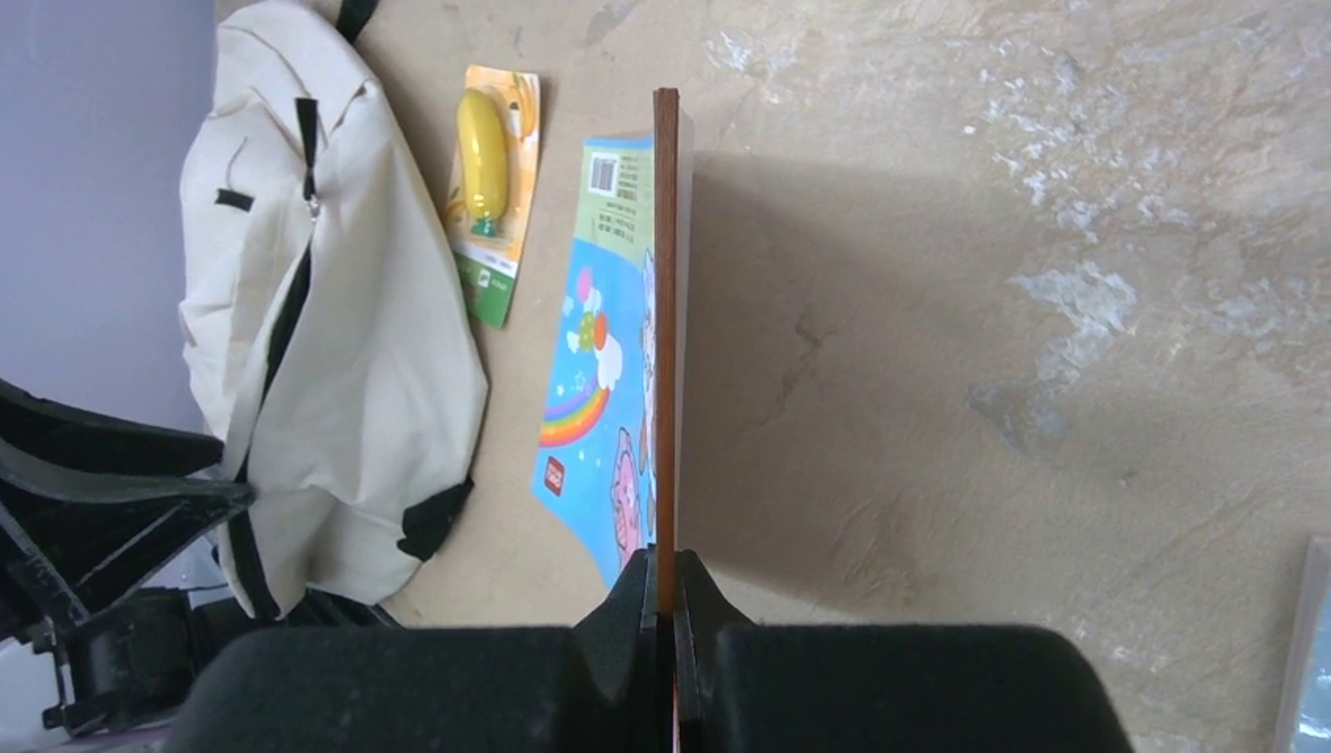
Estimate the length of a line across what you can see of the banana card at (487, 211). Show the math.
True span ≈ 12.9 cm
Endpoints: (473, 314), (507, 71)
Span in the image = √((507 − 473)² + (314 − 71)²) = 245 px
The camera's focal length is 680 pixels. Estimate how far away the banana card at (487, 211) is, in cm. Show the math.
Depth = focal length × true span ÷ span in the image = 680 × 12.9 ÷ 245 = 35.8 cm
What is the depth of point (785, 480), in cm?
26.0
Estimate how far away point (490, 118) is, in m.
0.349
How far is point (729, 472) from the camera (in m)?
0.277
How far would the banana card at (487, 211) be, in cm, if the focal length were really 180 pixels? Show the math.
Depth = focal length × true span ÷ span in the image = 180 × 12.9 ÷ 245 = 9.5 cm
